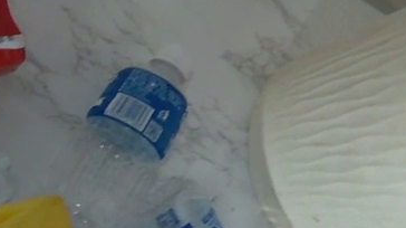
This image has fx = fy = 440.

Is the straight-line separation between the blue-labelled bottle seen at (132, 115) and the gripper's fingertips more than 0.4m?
no
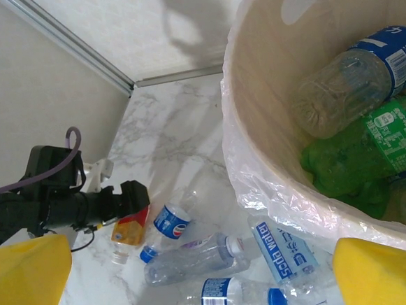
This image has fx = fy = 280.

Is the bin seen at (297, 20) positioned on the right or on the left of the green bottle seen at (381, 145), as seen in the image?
left
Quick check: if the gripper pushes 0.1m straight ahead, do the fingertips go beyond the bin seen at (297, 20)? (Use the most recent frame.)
no
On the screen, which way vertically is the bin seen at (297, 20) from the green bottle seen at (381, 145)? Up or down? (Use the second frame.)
up
